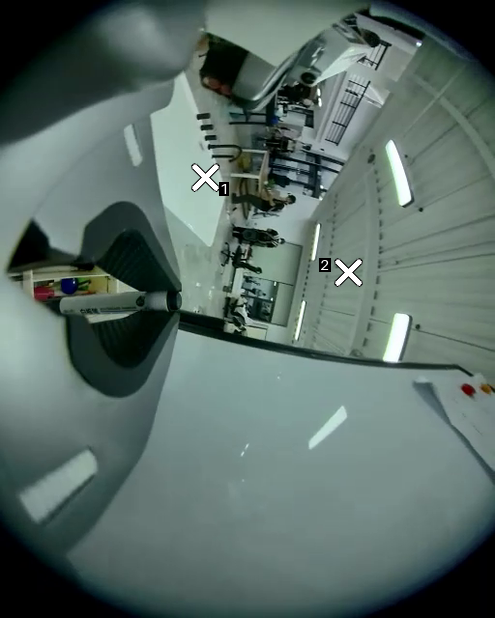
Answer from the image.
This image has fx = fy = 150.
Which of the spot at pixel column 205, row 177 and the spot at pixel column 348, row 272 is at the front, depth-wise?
the spot at pixel column 205, row 177
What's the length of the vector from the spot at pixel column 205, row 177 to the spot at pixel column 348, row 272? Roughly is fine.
300 centimetres
